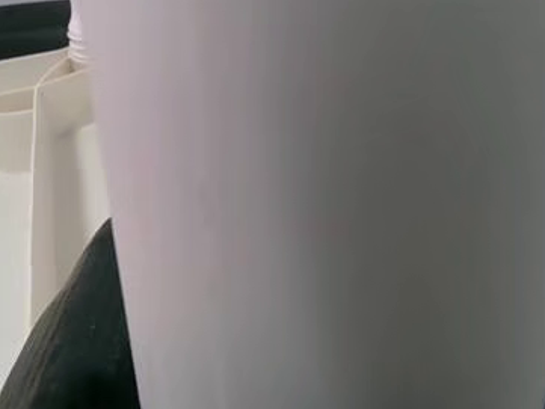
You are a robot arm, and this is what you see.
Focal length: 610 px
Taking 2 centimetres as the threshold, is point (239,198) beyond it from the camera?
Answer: Yep
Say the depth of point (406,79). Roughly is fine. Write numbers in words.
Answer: Five centimetres
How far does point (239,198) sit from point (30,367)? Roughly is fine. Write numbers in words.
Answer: Three centimetres
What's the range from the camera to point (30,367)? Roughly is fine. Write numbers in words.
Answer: Six centimetres
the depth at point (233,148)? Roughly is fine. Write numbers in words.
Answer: Five centimetres
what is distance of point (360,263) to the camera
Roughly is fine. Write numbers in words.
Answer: Five centimetres
